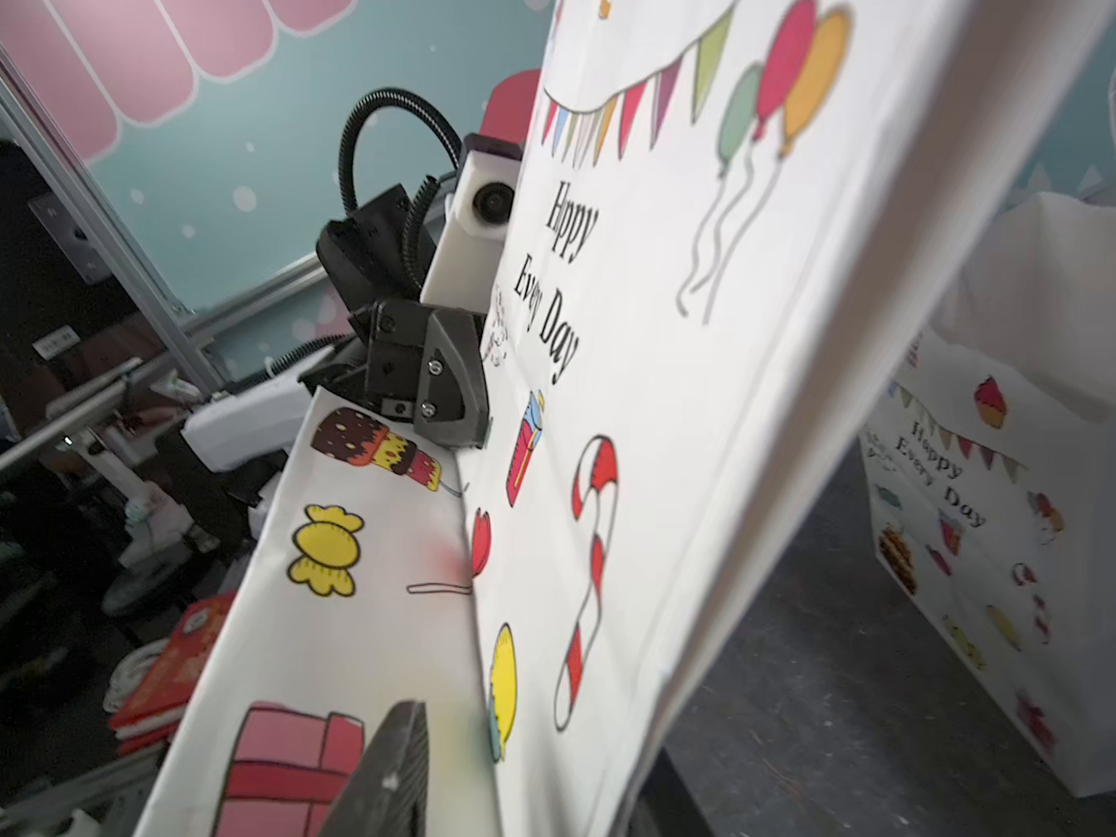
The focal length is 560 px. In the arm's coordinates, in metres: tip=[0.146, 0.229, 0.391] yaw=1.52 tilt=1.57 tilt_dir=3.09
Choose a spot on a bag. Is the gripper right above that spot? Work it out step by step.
Bag: pixel (1089, 449)
Going straight down, the gripper lands at: (543, 793)
Error right in the picture ≈ 0.216 m
Error up in the picture ≈ 0.149 m
Picture right, in the arm's axes = (cos(yaw), sin(yaw)) = (cos(1.52), sin(1.52)) = (0.051, 0.999)
Picture up, in the arm's axes = (-sin(yaw), cos(yaw)) = (-0.999, 0.051)
Move = error right · picture right + error up · picture up = 0.216 · (0.051, 0.999) + 0.149 · (-0.999, 0.051) = (-0.138, 0.223) m
New position = tip + move = (0.146, 0.229) + (-0.138, 0.223) = (0.008, 0.452) m
Length of the move = √((-0.138)² + 0.223²) = 0.262 m
Lined up (within 0.02 m)? 0.262 ≥ 0.02, so no
